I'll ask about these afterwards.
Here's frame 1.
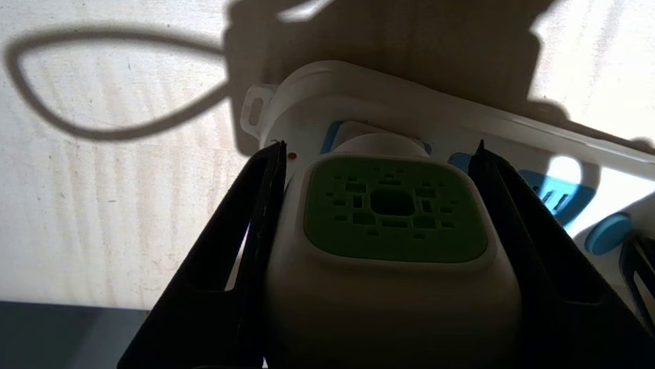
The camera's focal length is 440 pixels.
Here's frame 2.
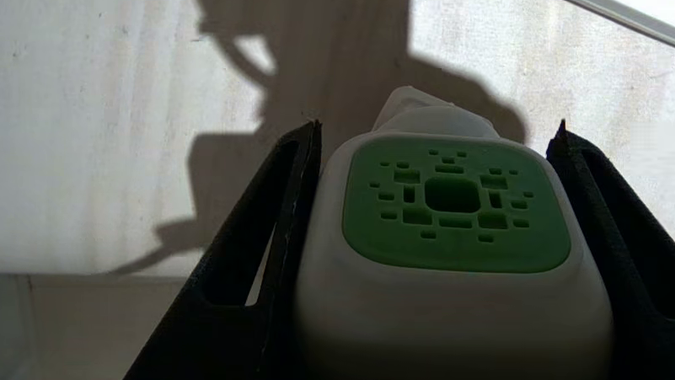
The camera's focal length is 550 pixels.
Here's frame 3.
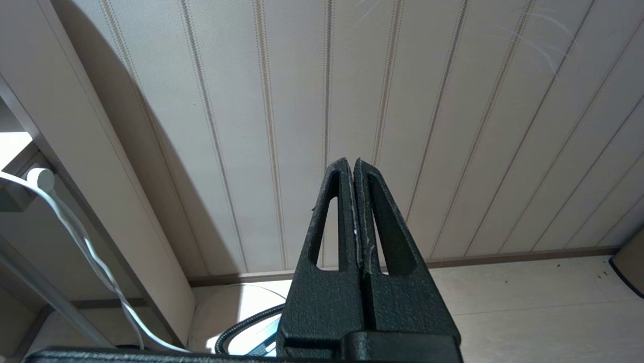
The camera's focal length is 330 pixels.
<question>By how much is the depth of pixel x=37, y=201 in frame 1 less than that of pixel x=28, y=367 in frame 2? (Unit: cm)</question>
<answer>85 cm</answer>
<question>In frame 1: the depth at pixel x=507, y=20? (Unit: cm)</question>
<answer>around 16 cm</answer>
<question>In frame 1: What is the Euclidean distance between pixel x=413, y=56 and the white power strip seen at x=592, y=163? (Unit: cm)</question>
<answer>around 8 cm</answer>
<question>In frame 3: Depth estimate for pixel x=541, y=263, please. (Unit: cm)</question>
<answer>around 128 cm</answer>
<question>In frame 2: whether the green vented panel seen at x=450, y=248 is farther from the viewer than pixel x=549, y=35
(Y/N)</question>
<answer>N</answer>
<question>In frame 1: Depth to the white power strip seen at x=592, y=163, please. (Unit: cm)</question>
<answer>around 17 cm</answer>
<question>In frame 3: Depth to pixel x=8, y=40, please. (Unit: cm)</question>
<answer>around 43 cm</answer>
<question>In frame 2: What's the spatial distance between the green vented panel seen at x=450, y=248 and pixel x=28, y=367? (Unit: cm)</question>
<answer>around 118 cm</answer>
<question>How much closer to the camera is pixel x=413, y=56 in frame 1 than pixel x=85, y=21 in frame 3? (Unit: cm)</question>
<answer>41 cm</answer>
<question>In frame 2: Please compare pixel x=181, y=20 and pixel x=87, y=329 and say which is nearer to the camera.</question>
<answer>pixel x=181, y=20</answer>
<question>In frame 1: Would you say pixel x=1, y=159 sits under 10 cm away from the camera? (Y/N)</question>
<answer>N</answer>
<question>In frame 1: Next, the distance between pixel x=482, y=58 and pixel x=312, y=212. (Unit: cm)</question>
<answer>around 11 cm</answer>
